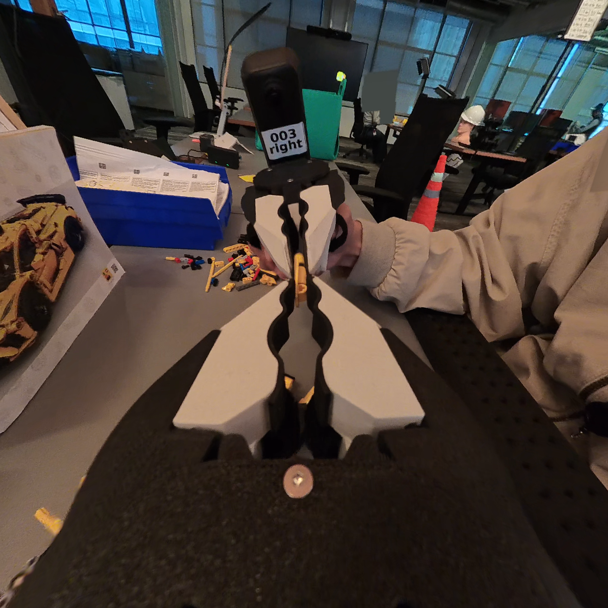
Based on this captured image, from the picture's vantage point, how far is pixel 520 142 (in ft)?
11.207

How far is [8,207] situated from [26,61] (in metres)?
1.158

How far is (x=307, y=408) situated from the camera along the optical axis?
268mm

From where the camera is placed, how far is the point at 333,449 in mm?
239

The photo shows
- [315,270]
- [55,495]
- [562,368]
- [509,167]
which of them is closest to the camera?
[315,270]

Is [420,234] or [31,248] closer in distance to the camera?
[31,248]

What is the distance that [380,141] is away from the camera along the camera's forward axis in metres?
4.459

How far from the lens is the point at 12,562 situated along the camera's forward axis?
166mm

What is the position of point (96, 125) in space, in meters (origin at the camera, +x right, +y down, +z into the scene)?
(-0.892, -0.766, 1.096)

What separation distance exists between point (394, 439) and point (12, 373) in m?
0.325

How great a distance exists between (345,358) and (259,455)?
0.572ft

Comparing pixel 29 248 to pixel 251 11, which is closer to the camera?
pixel 29 248

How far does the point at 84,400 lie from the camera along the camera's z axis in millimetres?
250

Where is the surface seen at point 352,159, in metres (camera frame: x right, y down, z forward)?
(0.905, -2.715, 4.781)

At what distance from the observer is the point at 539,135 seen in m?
3.057

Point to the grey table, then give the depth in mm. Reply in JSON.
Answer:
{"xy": [138, 329], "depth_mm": 326}

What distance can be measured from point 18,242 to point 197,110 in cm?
305.6

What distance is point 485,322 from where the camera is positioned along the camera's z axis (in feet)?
1.287
